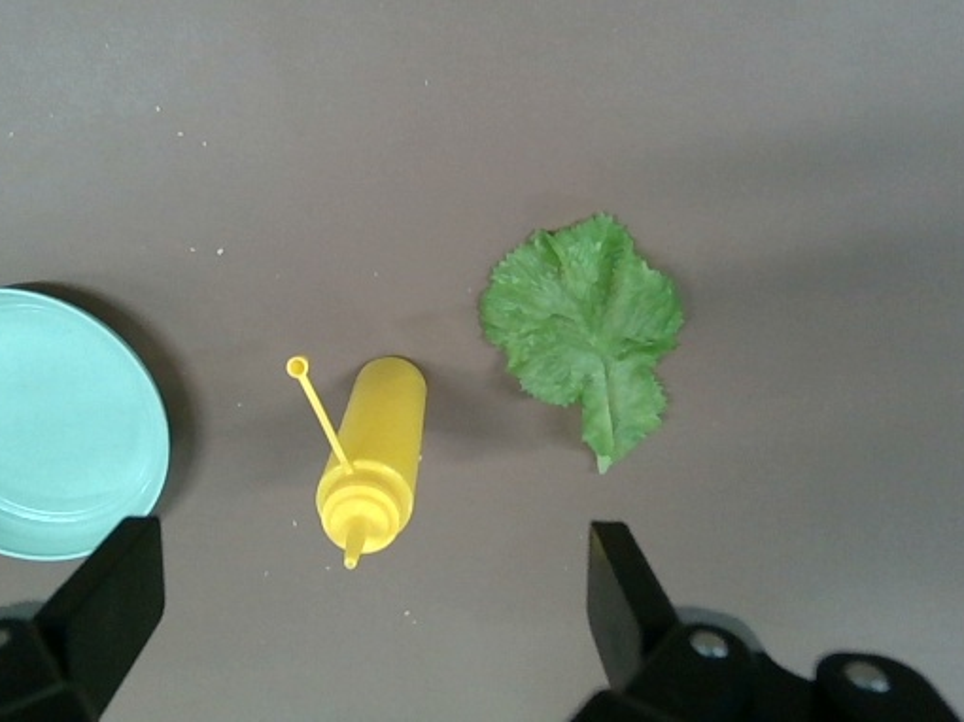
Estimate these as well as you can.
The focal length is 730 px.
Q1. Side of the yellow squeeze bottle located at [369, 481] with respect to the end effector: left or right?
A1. Left.

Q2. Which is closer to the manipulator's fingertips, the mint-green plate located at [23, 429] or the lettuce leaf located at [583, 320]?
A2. The lettuce leaf.

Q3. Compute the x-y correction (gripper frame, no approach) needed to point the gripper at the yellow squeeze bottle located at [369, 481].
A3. Left: 16mm, down: 59mm.

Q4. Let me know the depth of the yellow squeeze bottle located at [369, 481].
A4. 343mm.

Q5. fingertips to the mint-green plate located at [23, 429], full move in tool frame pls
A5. Left: 269mm, down: 90mm, forward: 335mm.

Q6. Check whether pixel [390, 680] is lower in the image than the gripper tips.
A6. Yes.

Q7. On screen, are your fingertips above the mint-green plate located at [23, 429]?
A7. No.

